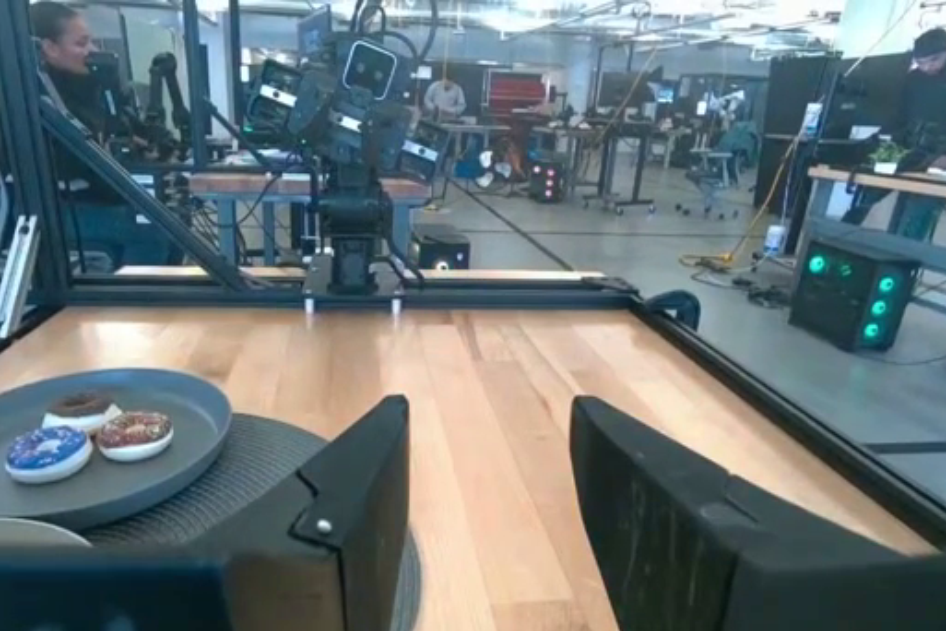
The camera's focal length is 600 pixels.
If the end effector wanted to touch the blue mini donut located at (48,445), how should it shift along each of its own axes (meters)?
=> left 0.260 m, then down 0.152 m, then forward 0.245 m
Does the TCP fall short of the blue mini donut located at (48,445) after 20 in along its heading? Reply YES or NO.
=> NO
